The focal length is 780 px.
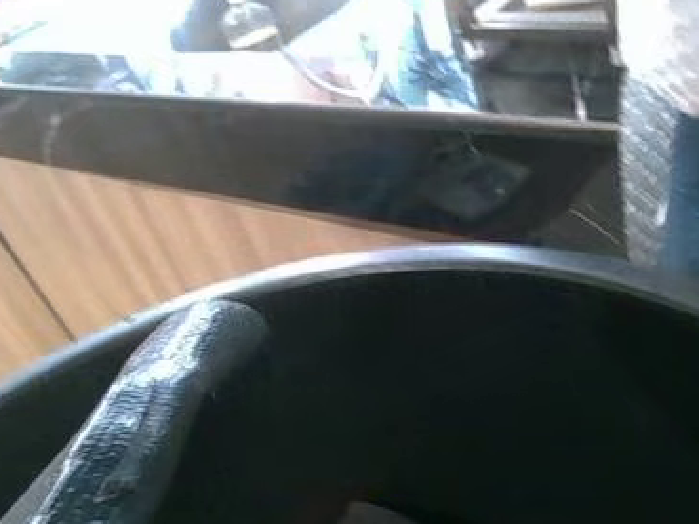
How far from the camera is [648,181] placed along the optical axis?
0.353 meters

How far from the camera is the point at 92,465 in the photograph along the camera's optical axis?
6.7 cm

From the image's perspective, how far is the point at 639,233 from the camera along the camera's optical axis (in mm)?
382

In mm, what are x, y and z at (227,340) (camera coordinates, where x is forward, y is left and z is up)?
(88, 13, -9)

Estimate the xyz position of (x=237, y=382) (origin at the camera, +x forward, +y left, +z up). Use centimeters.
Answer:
(8.6, 1.2, -1.3)

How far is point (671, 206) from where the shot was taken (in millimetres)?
327

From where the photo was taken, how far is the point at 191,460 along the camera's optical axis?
71 mm

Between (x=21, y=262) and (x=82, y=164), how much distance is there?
0.463m

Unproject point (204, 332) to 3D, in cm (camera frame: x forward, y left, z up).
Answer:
(8.8, 1.6, -0.8)

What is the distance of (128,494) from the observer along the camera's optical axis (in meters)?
0.065

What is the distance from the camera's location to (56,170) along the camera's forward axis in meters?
0.995

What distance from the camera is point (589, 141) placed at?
42.3 cm

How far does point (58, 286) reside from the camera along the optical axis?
1291 mm

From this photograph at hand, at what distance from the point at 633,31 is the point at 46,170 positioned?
0.876 meters
